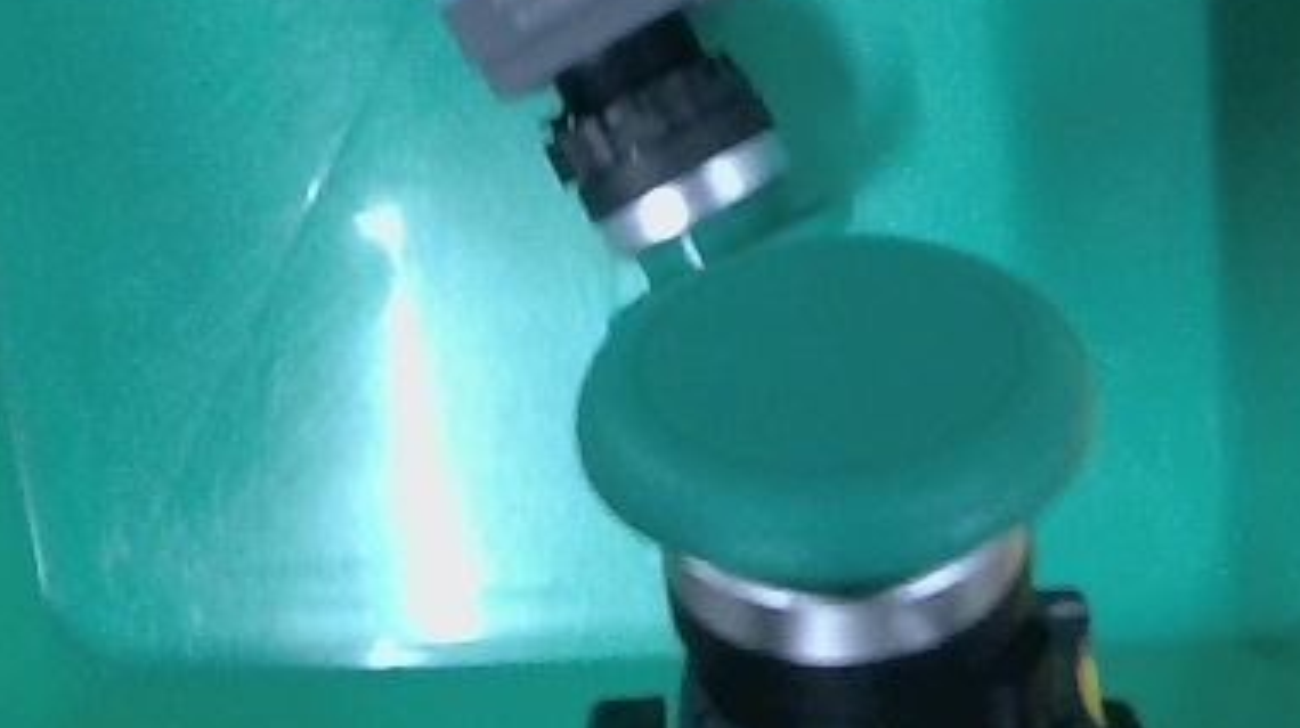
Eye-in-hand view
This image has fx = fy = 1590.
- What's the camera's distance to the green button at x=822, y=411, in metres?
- Its depth is about 0.132 metres.
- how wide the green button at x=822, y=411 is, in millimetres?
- Around 44 millimetres across.
